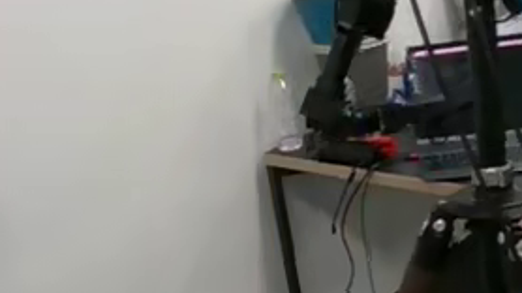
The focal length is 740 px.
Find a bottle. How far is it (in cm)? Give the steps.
Location: (286, 123)
Edges: (276, 72), (292, 151)
Size in the image = √((292 − 276)² + (151 − 72)²) = 81 px
Actual size ≈ 20.4 cm
Distance from the camera = focal length × actual size / size in the image = 740 × 20.4 / 81 = 186.4 cm
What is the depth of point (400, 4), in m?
2.149
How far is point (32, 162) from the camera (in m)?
1.429
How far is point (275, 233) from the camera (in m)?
1.965
